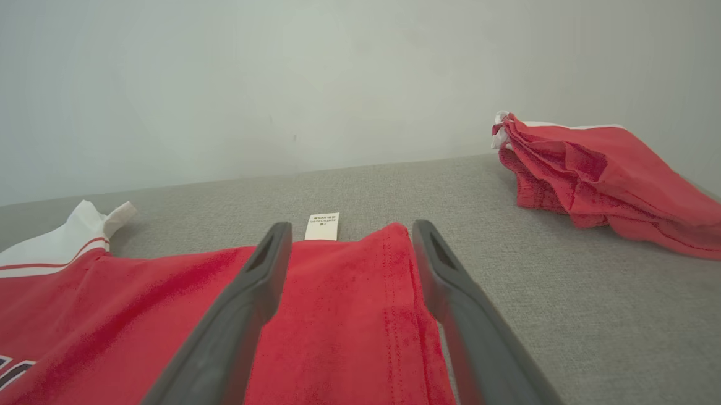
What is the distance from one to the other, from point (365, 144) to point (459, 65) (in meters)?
0.193

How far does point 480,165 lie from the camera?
360mm

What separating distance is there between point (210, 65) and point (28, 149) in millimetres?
409

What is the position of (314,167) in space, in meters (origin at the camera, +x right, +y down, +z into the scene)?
(-0.085, -0.065, 0.570)

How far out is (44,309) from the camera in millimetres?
204

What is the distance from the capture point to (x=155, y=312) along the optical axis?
0.189m

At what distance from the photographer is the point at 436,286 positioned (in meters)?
0.082

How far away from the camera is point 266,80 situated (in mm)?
502

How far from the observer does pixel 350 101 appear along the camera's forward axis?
1.692ft

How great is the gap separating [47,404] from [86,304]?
0.063 meters

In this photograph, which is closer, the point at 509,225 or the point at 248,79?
the point at 509,225

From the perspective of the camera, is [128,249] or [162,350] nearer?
[162,350]

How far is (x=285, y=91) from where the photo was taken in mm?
510

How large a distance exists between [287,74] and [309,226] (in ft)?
1.115

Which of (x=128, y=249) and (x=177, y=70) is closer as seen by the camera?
(x=128, y=249)

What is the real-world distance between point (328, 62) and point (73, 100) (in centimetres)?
44.2

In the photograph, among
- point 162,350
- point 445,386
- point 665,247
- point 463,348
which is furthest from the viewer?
point 665,247

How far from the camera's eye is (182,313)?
18.7cm

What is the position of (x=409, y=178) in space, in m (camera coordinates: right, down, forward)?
(0.054, -0.026, 0.341)

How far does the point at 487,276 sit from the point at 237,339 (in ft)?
0.577

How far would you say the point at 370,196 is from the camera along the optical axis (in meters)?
0.311

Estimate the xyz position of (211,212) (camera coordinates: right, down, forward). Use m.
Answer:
(-0.151, 0.010, 0.309)

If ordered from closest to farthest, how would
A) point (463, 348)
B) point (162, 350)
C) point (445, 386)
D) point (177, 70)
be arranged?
point (463, 348) < point (445, 386) < point (162, 350) < point (177, 70)
